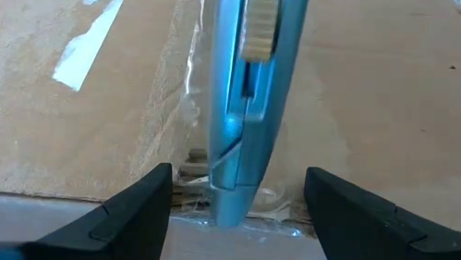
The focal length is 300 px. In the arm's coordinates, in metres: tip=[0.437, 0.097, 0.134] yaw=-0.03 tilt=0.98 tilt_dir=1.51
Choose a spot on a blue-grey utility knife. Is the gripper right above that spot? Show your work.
Blue-grey utility knife: at (240, 98)
Where the gripper would land: (242, 180)
Error right in the picture ≈ -0.006 m
Error up in the picture ≈ 0.001 m
Picture right, in the arm's axes = (cos(yaw), sin(yaw)) = (cos(-0.03), sin(-0.03)) = (1.000, -0.030)
Picture up, in the arm's axes = (-sin(yaw), cos(yaw)) = (0.030, 1.000)
Move = error right × picture right + error up × picture up = -0.006 × (1.000, -0.030) + 0.001 × (0.030, 1.000) = (-0.006, 0.001) m
Target = tip + move = (0.437, 0.097) + (-0.006, 0.001) = (0.431, 0.098) m
Length of the move = √((-0.006)² + 0.001²) = 0.006 m
Lined up (within 0.02 m)? 0.006 < 0.02, so yes
